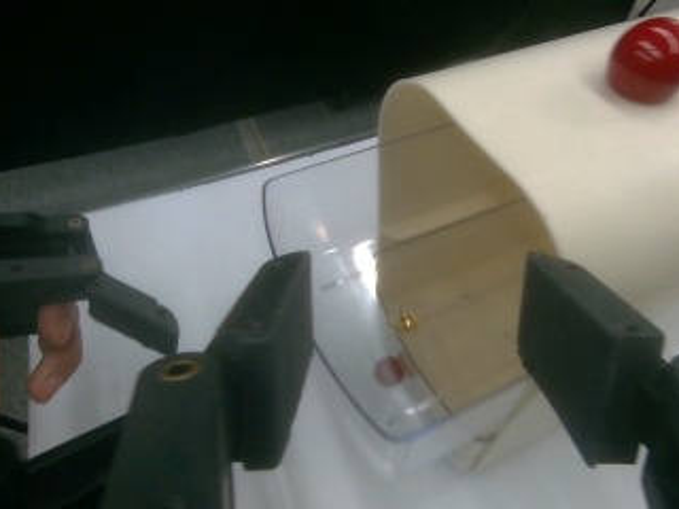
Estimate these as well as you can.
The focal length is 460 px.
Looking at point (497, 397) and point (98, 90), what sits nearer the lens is point (497, 397).
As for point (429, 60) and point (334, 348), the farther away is point (429, 60).
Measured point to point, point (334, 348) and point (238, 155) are 1.2 metres apart.
